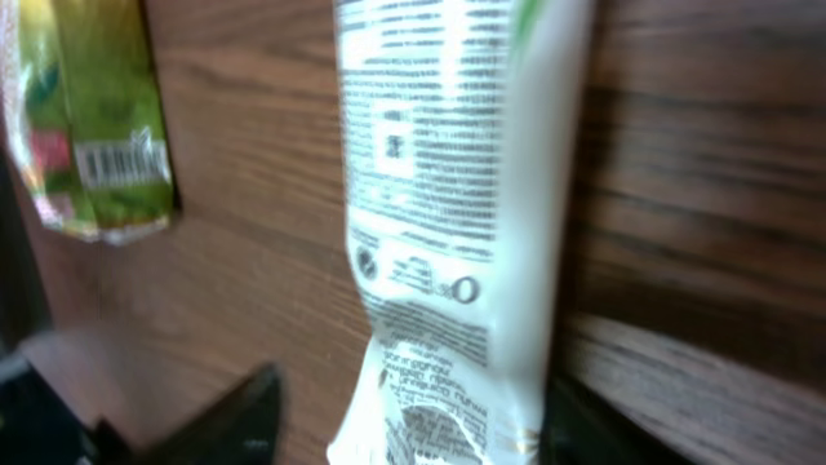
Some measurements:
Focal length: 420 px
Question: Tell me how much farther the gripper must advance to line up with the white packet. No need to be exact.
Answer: About 2 centimetres, forward only.

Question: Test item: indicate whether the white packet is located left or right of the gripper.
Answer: Right.

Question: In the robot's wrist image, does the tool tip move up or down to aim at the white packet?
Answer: It has to go up to point at the white packet.

